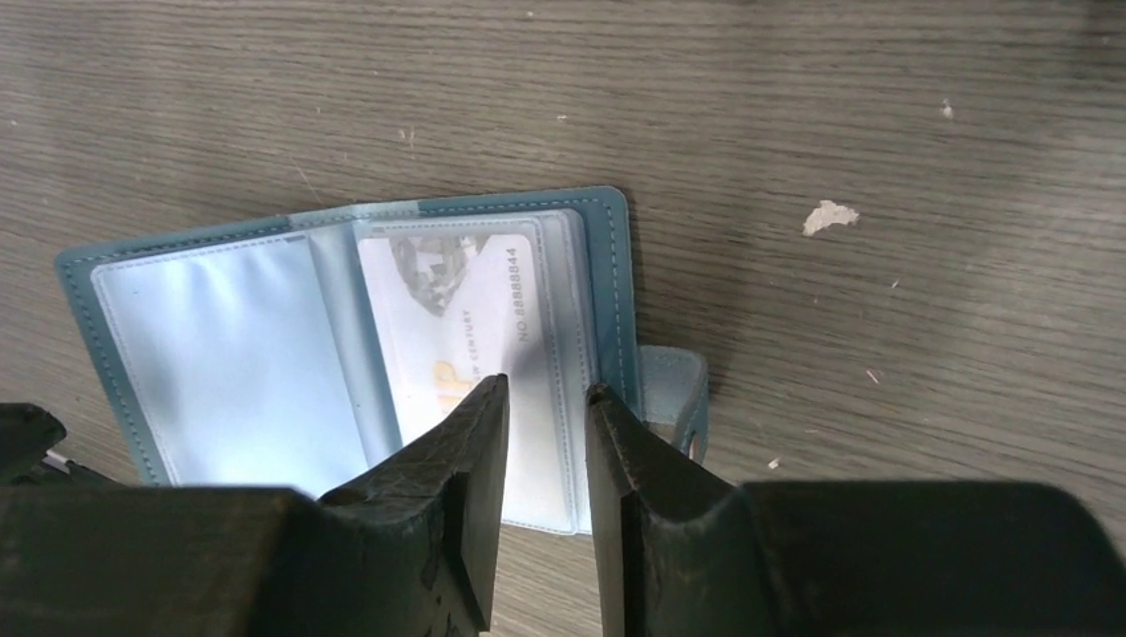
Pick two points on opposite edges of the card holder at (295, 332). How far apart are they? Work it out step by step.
Physical size ≈ 15.9 cm
Opposite edges: (108, 394), (688, 352)
Size in pixels = sqrt((688 - 108)^2 + (394 - 352)^2) = 582 px
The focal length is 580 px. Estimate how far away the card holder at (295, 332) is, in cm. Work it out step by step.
Depth = focal length * physical size / size in pixels = 580 * 15.9 / 582 = 15.8 cm
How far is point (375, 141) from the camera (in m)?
0.157
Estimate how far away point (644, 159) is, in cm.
13.0
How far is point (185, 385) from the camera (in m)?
0.161
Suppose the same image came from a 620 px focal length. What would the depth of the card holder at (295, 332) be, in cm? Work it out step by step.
Depth = focal length * physical size / size in pixels = 620 * 15.9 / 582 = 16.9 cm
